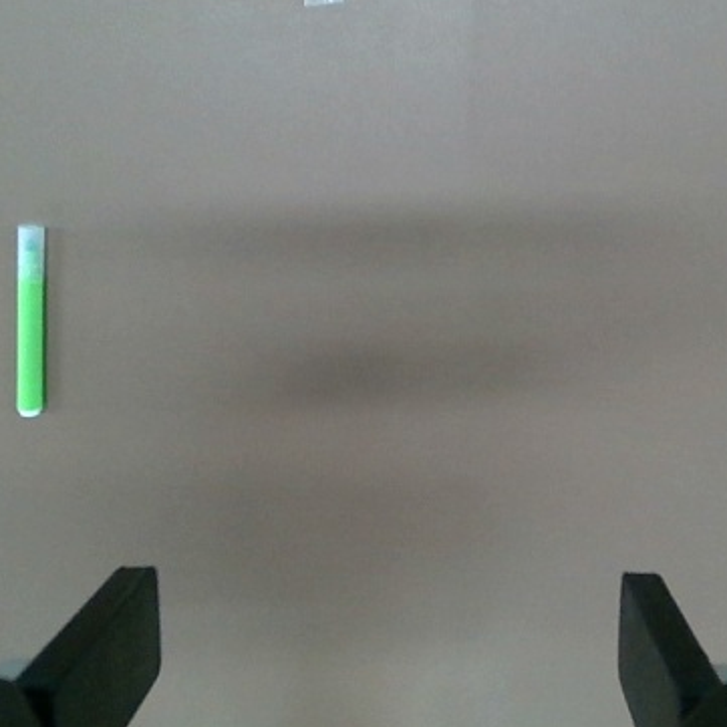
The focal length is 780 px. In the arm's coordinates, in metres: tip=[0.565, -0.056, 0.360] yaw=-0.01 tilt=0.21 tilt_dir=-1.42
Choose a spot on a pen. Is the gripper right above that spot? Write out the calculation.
Pen: at (31, 331)
Going straight down, the gripper lands at: (404, 225)
Error right in the image ~ -0.253 m
Error up in the image ~ -0.065 m
Image right, in the arm's axes = (cos(yaw), sin(yaw)) = (cos(-0.01), sin(-0.01)) = (1.000, -0.010)
Image up, in the arm's axes = (-sin(yaw), cos(yaw)) = (0.010, 1.000)
Move = error right * image right + error up * image up = -0.253 * (1.000, -0.010) + (-0.065) * (0.010, 1.000) = (-0.254, -0.062) m
New position = tip + move = (0.565, -0.056) + (-0.254, -0.062) = (0.311, -0.118) m
Distance to move = sqrt((-0.254)**2 + (-0.062)**2) = 0.261 m
Lined up (within 0.02 m)? 0.261 >= 0.02, so no
